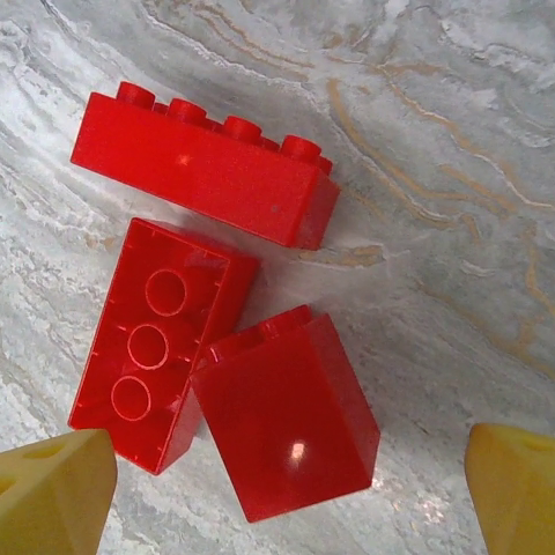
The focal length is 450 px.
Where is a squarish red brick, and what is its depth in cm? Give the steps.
Position in the image: (285, 417)
Edges: (251, 327), (323, 500)
Apparent size = sqrt((323 - 251)^2 + (500 - 327)^2) = 187 px
True size: about 4.3 cm
Distance from the camera = focal length * true size / apparent size = 450 * 4.3 / 187 = 10.3 cm
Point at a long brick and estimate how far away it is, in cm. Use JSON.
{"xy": [205, 162], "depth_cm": 10.6}
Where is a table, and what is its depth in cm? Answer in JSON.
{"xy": [493, 174], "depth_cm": 11.8}
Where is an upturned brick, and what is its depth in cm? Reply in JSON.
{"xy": [158, 340], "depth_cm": 12.6}
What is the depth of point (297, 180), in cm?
10.0
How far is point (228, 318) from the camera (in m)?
0.128
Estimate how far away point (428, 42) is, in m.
0.121
